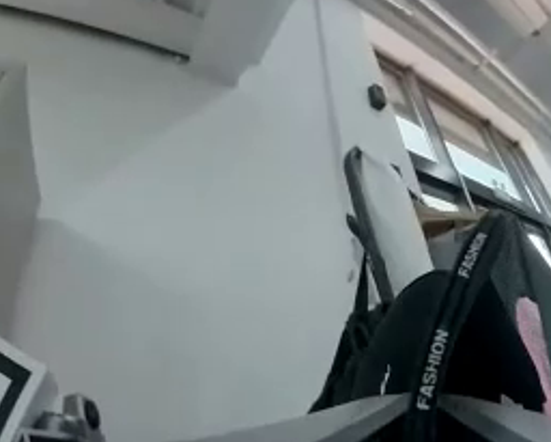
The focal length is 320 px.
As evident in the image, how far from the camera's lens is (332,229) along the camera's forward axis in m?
1.29

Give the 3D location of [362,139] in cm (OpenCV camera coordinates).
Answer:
(44.0, -44.5, 170.3)

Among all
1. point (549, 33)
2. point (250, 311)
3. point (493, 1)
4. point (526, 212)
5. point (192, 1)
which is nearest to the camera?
point (250, 311)

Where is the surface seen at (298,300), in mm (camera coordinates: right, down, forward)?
(64, 254, 1061)

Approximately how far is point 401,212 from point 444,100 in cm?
411.9

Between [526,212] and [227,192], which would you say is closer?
[227,192]

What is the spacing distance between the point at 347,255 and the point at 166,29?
1.24 metres

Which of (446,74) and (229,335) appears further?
(446,74)

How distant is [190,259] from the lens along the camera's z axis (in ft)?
3.34

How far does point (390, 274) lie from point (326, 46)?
211.9cm

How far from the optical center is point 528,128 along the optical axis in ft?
13.60

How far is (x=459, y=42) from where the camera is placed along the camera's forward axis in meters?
3.36

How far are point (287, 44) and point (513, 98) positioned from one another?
3.99 metres

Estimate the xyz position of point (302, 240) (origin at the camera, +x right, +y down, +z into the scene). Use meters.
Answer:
(0.094, 0.069, 1.205)

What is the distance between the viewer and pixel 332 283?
1147mm

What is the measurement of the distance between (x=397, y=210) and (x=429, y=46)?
12.592 ft

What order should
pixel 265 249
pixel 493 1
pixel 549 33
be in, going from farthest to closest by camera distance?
pixel 549 33
pixel 493 1
pixel 265 249

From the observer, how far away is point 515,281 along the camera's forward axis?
1.845ft

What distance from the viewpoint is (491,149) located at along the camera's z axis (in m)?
3.75

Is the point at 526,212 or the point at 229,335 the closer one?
the point at 229,335

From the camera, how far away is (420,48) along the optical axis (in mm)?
3339

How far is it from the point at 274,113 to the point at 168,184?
0.64m

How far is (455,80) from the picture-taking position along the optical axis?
359.3 cm
